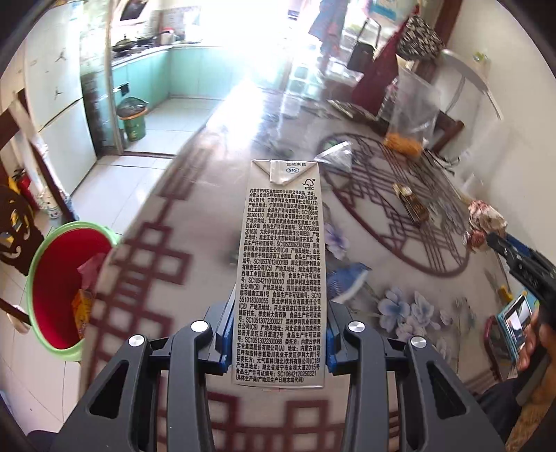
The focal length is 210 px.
From the camera's viewpoint, the farther of the brown snack packet @ (412, 204) and the table @ (173, 243) is the brown snack packet.
The z-distance from the camera to the tall grey milk carton @ (281, 264) is ninety-one millimetres.
Looking through the camera, the spot at pixel (255, 270) is about eighty-eight millimetres away.
Relative to the camera, the spot at pixel (116, 269) sits at a depth of one hundred seventy-eight millimetres.
Out of the spot at pixel (143, 234) and the spot at pixel (394, 251), closest to the camera is the spot at pixel (143, 234).
The distance from the camera to the spot at pixel (192, 255) is two hundred thirteen millimetres.
